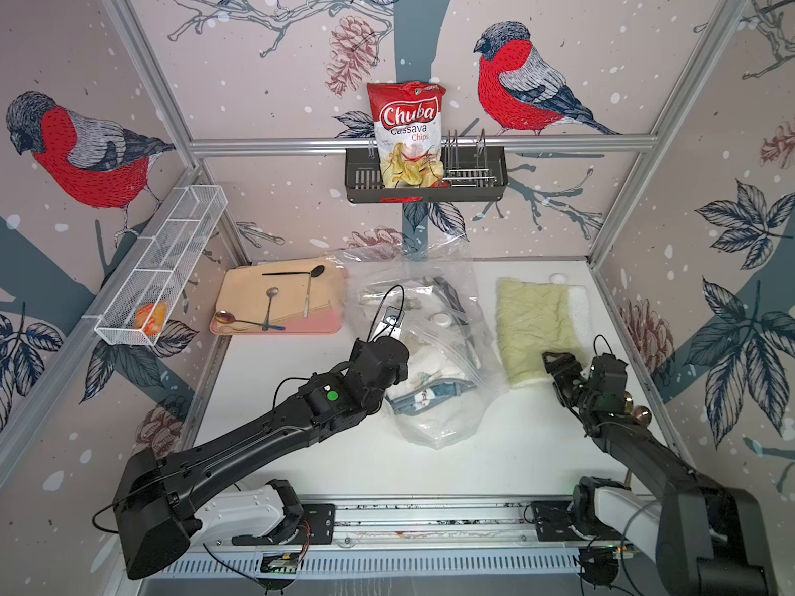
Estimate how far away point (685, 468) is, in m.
0.49
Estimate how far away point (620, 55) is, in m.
0.82
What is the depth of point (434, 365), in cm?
85.8
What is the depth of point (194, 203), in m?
0.94
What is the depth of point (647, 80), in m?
0.86
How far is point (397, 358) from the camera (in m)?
0.55
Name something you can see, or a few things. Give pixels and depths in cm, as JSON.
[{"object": "silver white-handled spoon", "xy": [316, 272], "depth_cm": 119.4}, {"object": "black spoon", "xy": [318, 270], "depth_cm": 119.4}, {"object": "orange item in basket", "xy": [157, 320], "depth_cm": 67.9}, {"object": "beige wooden cutting board", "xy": [266, 292], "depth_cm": 115.0}, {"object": "pink tray", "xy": [309, 298], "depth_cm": 113.0}, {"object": "red Chuba chips bag", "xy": [408, 115], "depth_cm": 83.1}]
